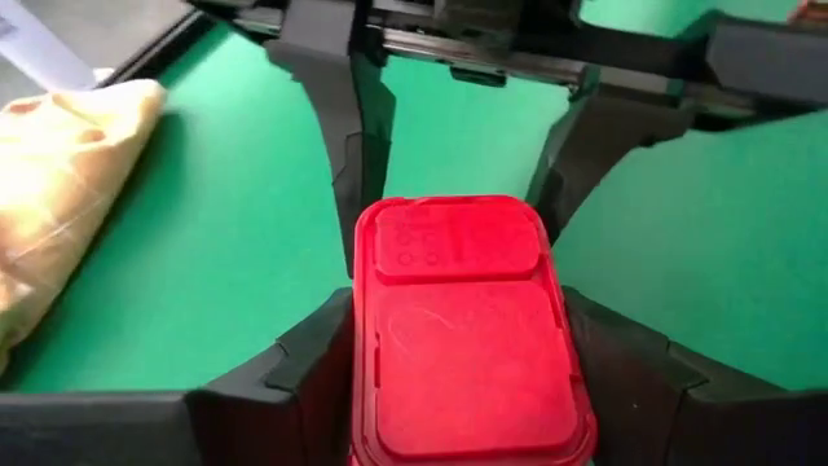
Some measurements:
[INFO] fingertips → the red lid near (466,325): 0.7 in
